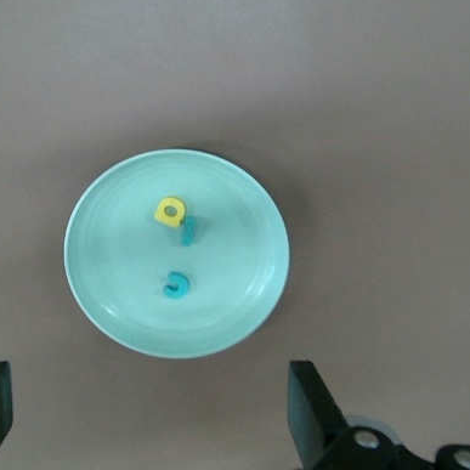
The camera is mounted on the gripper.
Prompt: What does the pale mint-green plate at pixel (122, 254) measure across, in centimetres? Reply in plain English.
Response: The true width of the pale mint-green plate at pixel (122, 254) is 19.3 centimetres.

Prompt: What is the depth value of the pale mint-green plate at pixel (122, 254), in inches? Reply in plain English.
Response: Measured from the camera, the pale mint-green plate at pixel (122, 254) is 16.9 inches away.

